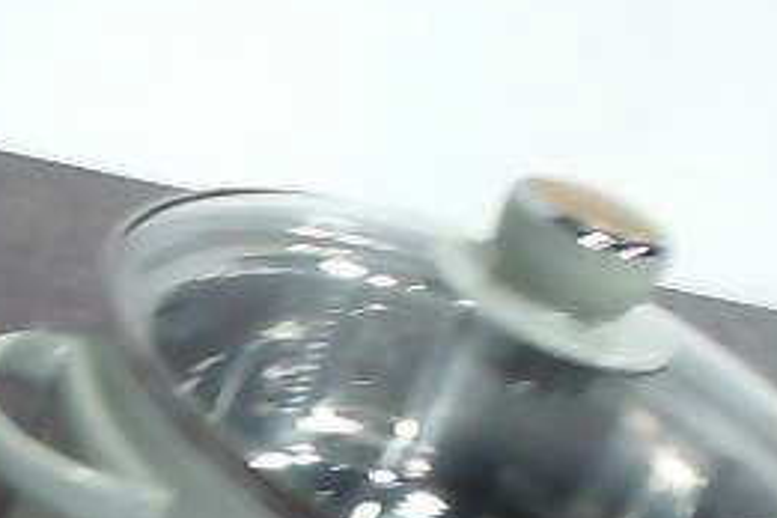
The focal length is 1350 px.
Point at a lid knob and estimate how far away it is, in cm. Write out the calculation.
Pixel: (579, 251)
Opposite edges: (500, 219), (655, 281)
Apparent size = √((655 − 500)² + (281 − 219)²) = 167 px
True size ≈ 4.2 cm
Distance from the camera = focal length × true size ÷ apparent size = 1350 × 4.2 ÷ 167 = 34.0 cm
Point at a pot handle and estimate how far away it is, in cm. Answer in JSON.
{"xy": [108, 498], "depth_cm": 30.3}
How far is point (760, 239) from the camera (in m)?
1.014
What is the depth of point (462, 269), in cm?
35.7
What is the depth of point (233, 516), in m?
0.294
